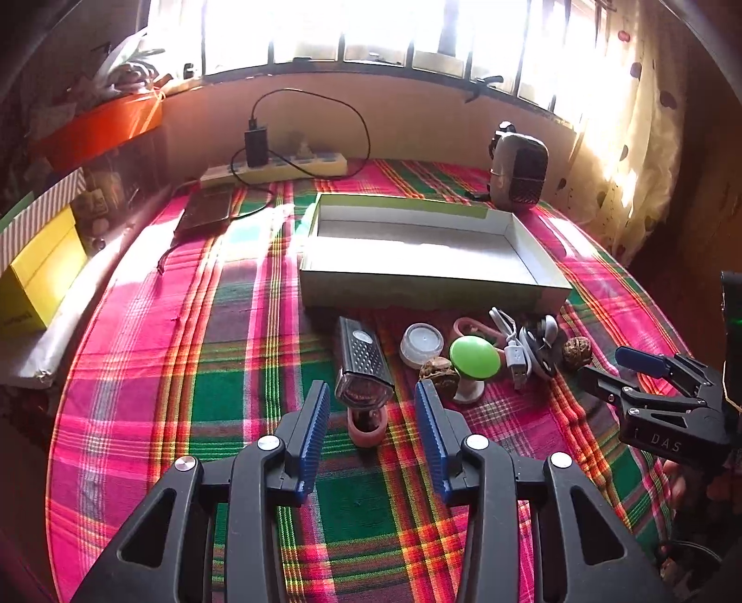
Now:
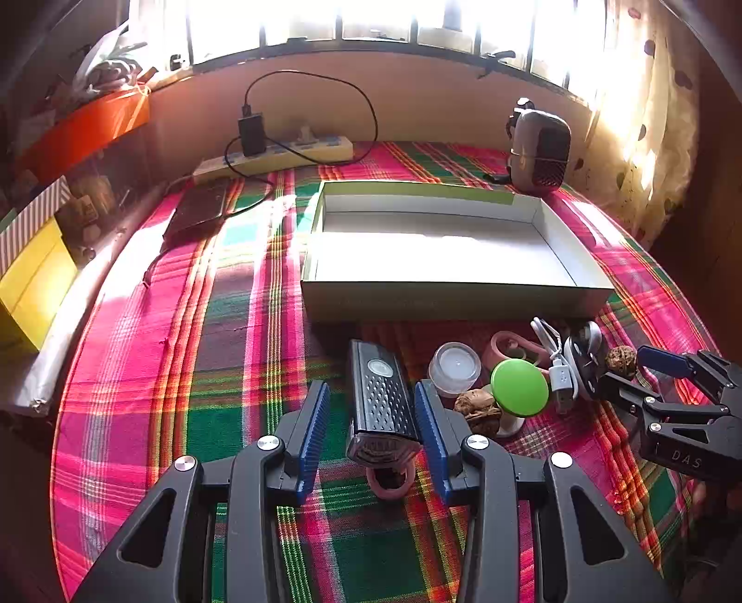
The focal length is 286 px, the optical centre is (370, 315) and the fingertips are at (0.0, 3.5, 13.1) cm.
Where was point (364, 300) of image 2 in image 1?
[350, 288]
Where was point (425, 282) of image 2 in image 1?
[400, 275]
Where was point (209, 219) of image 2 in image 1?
[216, 220]
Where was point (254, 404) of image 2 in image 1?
[254, 369]
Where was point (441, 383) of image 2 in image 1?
[410, 354]
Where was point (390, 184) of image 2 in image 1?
[378, 198]
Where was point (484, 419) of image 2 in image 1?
[443, 377]
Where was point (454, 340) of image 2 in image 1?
[422, 322]
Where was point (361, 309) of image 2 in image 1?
[348, 296]
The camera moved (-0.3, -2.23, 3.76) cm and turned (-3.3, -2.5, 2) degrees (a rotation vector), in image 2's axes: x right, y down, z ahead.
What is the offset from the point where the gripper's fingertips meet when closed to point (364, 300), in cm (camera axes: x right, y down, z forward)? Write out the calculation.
In image 1: (350, 288)
Lens distortion: small
Corrected for the turn = (350, 288) rotated by (3.3, 2.5, -2) degrees = (361, 272)
Disparity in y = 272 − 300 = -28 px
Pixels from centre = 272 − 315 = -43 px
Depth = (focal length × move down − pixels from centre × move ahead) ÷ disparity = (286 × (-2.23) − (-43) × 3.76) ÷ (-28) = (-637.78 − (-161.68)) ÷ (-28) = -476.1 ÷ (-28) = 17.0 cm
Right of the camera = (x − centre x) × depth ÷ focal length = (364 − 370) × 17.0 ÷ 286 = -0.4 cm
Down from the camera = (y − centre y) × depth ÷ focal length = (300 − 315) × 17.0 ÷ 286 = -0.9 cm
From the fingertips = (right, down, depth) − fingertips = (-0.4, -0.9, 17.0) − (0.0, 3.5, 13.1) = (-0.4, -4.4, 3.9) cm
Between the fingers? no
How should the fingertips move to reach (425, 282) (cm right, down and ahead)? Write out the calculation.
In image 1: (400, 275)
Lens distortion: small
Corrected for the turn = (400, 275) rotated by (3.3, 2.5, -2) degrees = (411, 257)
Disparity in y = 257 − 282 = -25 px
Pixels from centre = 257 − 315 = -58 px
Depth = (focal length × move down − pixels from centre × move ahead) ÷ disparity = (286 × (-2.23) − (-58) × 3.76) ÷ (-25) = (-637.78 − (-218.08)) ÷ (-25) = -419.7 ÷ (-25) = 16.8 cm
Right of the camera = (x − centre x) × depth ÷ focal length = (425 − 370) × 16.8 ÷ 286 = 3.2 cm
Down from the camera = (y − centre y) × depth ÷ focal length = (282 − 315) × 16.8 ÷ 286 = -1.9 cm
From the fingertips = (right, down, depth) − fingertips = (3.2, -1.9, 16.8) − (0.0, 3.5, 13.1) = (3.2, -5.4, 3.7) cm
Between the fingers? no
